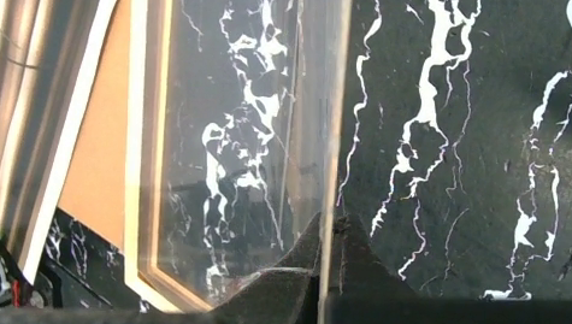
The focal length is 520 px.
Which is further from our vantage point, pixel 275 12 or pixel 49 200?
pixel 49 200

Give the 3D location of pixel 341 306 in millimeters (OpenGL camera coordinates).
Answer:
(4, -9, -34)

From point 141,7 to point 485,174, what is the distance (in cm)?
23.2

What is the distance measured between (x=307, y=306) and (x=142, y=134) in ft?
1.010

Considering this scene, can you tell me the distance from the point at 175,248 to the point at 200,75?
138 mm

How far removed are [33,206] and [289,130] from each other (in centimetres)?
32.6

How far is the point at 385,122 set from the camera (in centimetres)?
25.7

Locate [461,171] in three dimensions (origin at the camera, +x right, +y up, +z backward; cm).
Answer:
(8.3, -0.5, -23.7)

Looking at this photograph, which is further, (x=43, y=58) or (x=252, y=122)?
(x=43, y=58)

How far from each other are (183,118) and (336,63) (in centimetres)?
12.9

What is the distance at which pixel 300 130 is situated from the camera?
29.3cm

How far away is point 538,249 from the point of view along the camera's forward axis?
8.73 inches

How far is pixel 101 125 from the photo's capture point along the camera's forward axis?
0.408 meters

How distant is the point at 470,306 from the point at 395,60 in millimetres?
223

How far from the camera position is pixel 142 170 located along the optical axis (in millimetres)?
384

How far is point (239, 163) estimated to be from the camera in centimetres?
33.2

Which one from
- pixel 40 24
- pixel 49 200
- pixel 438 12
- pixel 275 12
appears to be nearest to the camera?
pixel 438 12

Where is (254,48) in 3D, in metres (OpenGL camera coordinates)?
(-0.016, 0.064, -0.299)

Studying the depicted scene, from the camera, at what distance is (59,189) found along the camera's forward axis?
1.568ft

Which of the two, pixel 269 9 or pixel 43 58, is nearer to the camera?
pixel 269 9

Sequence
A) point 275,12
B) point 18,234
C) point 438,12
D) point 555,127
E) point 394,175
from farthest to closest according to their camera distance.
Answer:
point 18,234
point 275,12
point 394,175
point 438,12
point 555,127

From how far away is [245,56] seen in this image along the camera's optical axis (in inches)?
12.03

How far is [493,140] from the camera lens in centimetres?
22.3
